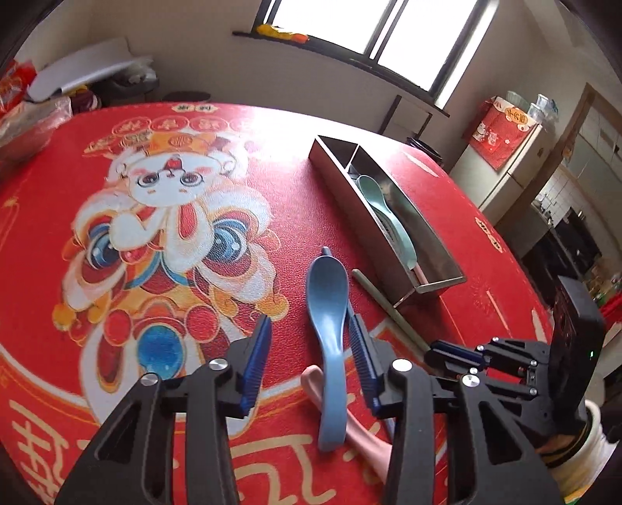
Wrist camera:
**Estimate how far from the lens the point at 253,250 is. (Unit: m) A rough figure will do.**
About 0.21 meters.

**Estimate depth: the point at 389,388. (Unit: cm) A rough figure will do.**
Approximately 7 centimeters.

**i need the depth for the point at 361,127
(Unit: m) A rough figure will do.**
That's 1.33 meters.

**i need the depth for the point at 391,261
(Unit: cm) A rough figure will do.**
Close to 21 centimeters.

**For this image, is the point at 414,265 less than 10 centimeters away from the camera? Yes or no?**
No.

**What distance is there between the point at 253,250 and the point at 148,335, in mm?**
Close to 113 millimeters.

